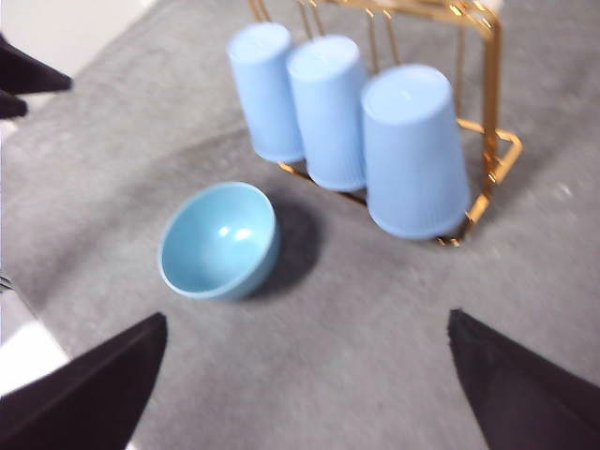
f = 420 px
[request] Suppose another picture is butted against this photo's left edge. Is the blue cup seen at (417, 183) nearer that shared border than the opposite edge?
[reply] no
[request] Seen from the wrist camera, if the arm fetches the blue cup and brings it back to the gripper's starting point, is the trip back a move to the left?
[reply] yes
